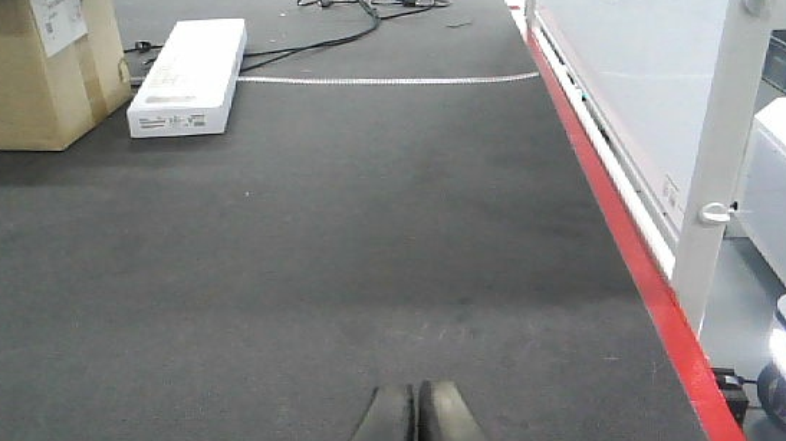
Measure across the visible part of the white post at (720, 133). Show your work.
Physical size ≈ 3.6 cm
Edge pixels: (702, 130), (745, 139)
Size in pixels = √((745 − 702)² + (139 − 130)²) = 44 px
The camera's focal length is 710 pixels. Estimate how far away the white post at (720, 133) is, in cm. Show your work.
Distance from the camera = focal length × physical size ÷ size in pixels = 710 × 3.6 ÷ 44 = 58.1 cm
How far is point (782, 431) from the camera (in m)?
1.546
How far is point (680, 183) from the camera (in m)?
0.732
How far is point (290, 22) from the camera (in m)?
1.717
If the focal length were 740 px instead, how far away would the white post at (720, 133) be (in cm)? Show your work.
Distance from the camera = focal length × physical size ÷ size in pixels = 740 × 3.6 ÷ 44 = 60.5 cm
